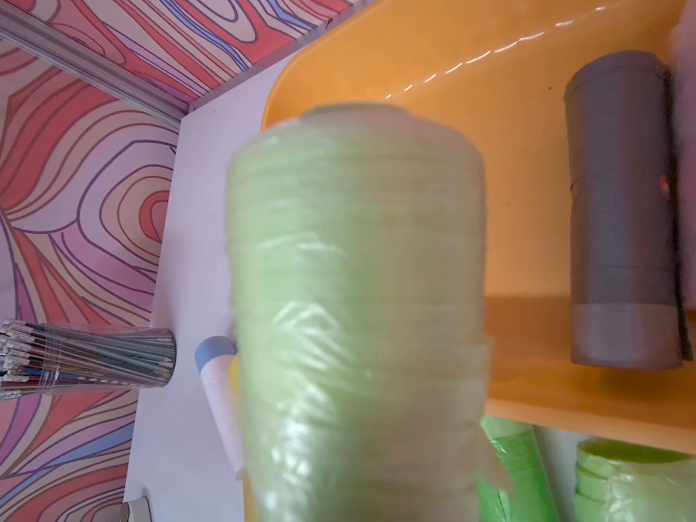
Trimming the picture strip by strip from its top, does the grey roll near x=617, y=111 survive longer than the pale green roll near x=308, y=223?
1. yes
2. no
2.

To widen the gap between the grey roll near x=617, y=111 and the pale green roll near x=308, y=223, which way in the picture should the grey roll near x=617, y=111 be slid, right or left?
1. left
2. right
2.

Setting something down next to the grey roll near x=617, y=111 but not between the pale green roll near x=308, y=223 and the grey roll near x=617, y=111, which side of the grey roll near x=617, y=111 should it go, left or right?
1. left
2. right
2.

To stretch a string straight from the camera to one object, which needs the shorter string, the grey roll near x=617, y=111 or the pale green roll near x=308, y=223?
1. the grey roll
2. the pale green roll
2.

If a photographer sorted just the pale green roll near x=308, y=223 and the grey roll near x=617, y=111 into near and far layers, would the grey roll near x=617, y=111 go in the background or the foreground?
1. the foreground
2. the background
2.

